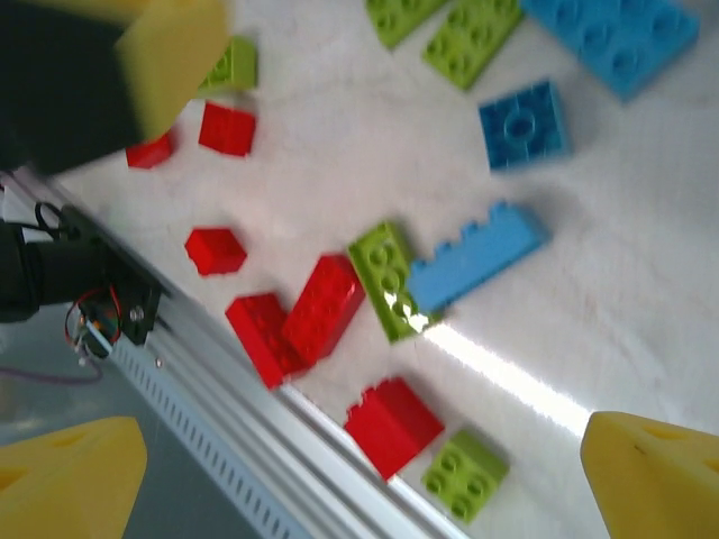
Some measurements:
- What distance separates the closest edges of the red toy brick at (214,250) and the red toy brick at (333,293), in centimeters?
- 6.7 centimeters.
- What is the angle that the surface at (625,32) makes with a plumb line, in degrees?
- 87 deg.
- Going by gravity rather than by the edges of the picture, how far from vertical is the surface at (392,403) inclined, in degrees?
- 2 deg.
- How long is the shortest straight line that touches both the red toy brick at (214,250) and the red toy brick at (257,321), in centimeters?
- 3.1 centimeters.
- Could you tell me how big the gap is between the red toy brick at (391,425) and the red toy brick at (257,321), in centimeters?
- 4.9 centimeters.
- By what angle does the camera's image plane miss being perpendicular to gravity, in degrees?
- 35 deg.
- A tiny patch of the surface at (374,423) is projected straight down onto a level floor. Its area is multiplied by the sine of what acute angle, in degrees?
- 89 deg.
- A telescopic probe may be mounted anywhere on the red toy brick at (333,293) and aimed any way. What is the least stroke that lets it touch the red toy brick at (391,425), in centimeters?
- 3.9 centimeters.
